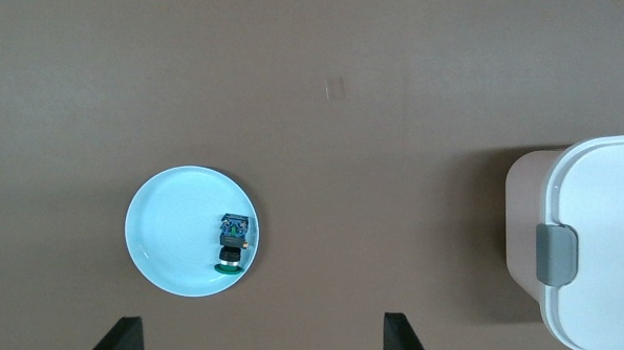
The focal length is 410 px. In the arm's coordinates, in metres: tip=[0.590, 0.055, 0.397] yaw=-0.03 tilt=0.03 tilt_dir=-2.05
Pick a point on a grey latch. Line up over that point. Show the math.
Grey latch: at (555, 239)
Where the gripper would land: (288, 178)
Error right in the image ~ 0.277 m
Error up in the image ~ -0.047 m
Image right, in the arm's axes = (cos(yaw), sin(yaw)) = (cos(-0.03), sin(-0.03)) = (1.000, -0.030)
Image up, in the arm's axes = (-sin(yaw), cos(yaw)) = (0.030, 1.000)
Move = error right * image right + error up * image up = 0.277 * (1.000, -0.030) + (-0.047) * (0.030, 1.000) = (0.276, -0.055) m
Target = tip + move = (0.590, 0.055) + (0.276, -0.055) = (0.866, 0.000) m
Distance to move = sqrt(0.276**2 + (-0.055)**2) = 0.281 m
Lined up before moving (within 0.02 m)? 0.281 >= 0.02, so no
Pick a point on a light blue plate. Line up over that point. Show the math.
Light blue plate: at (177, 210)
Where the gripper would land: (288, 178)
Error right in the image ~ -0.158 m
Error up in the image ~ -0.043 m
Image right, in the arm's axes = (cos(yaw), sin(yaw)) = (cos(-0.03), sin(-0.03)) = (1.000, -0.030)
Image up, in the arm's axes = (-sin(yaw), cos(yaw)) = (0.030, 1.000)
Move = error right * image right + error up * image up = -0.158 * (1.000, -0.030) + (-0.043) * (0.030, 1.000) = (-0.159, -0.038) m
Target = tip + move = (0.590, 0.055) + (-0.159, -0.038) = (0.431, 0.017) m
Distance to move = sqrt((-0.159)**2 + (-0.038)**2) = 0.163 m
Lined up before moving (within 0.02 m)? 0.163 >= 0.02, so no
